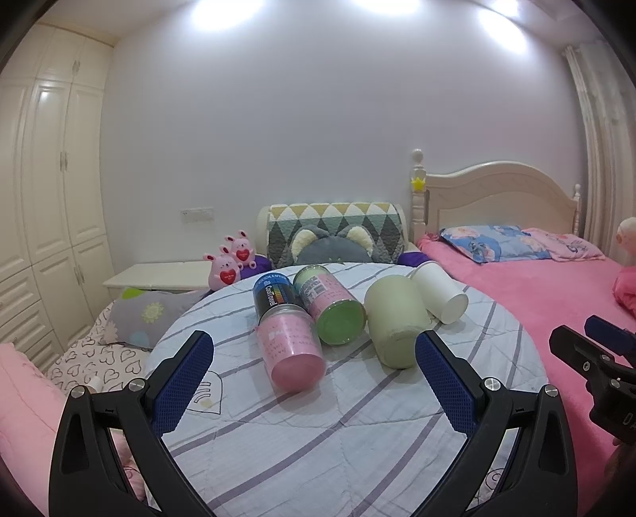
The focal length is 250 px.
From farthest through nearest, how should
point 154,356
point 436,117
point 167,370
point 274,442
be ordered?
point 436,117, point 154,356, point 274,442, point 167,370

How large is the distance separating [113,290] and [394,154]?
1.886 m

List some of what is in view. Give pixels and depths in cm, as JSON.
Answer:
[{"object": "white paper cup", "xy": [439, 292], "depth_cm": 31.1}, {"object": "dark canister", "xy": [272, 294], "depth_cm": 30.9}, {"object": "grey cushion", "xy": [330, 247], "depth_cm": 103.9}, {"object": "pale green cup", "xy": [392, 320], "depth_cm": 24.5}, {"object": "green-capped pink canister", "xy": [330, 306], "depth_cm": 27.6}, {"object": "round striped table", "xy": [318, 430], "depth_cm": 17.4}]

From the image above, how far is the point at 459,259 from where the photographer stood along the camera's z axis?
0.971 metres

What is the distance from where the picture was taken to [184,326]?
336mm

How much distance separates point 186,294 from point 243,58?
1.374 m

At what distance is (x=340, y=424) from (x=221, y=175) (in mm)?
1400

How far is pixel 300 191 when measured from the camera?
1.308 meters

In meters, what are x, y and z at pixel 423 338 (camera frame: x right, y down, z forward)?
(0.051, 0.035, 0.101)

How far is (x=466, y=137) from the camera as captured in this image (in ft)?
3.683

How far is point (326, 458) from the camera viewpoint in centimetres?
14.5

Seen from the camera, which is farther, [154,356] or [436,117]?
[436,117]

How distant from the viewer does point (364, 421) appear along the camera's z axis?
181mm

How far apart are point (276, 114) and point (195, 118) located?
51.3 cm

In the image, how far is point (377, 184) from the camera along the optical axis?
126.7 centimetres

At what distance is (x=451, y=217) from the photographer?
1.257 meters

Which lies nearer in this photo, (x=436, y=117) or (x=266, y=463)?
(x=266, y=463)

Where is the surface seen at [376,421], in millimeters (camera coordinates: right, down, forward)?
(57, 142, 179)
